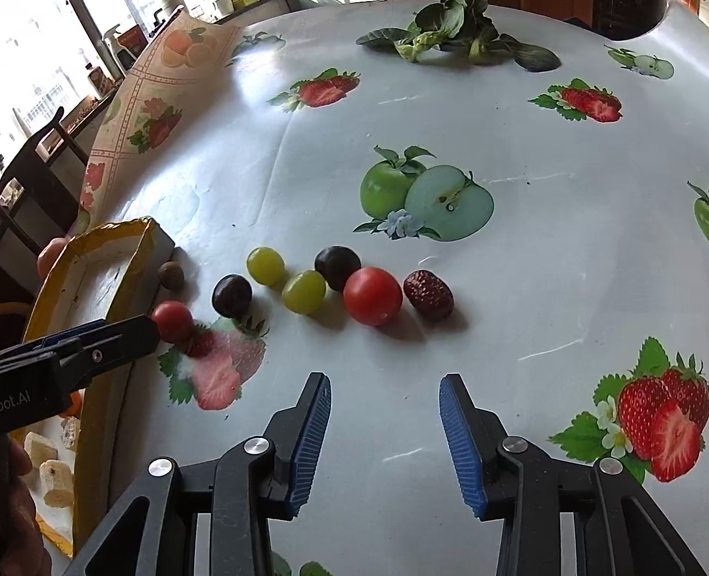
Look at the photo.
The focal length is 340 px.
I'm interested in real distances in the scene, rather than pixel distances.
- What is the Euclidean distance between the point at x=281, y=197 and the point at x=537, y=375? Round it.
- 21cm
- The point at x=111, y=289 to the point at x=296, y=365, how far? Round it.
- 24cm
- From this vantage point, how far off is the point at x=296, y=365? Round it.
- 18cm
- At what distance from the camera does the point at x=111, y=289 appear? Round it.
- 28cm
- Depth ordering question: the point at x=537, y=375 in front of the point at x=281, y=197 relative to the camera? Reply YES or NO.
- YES
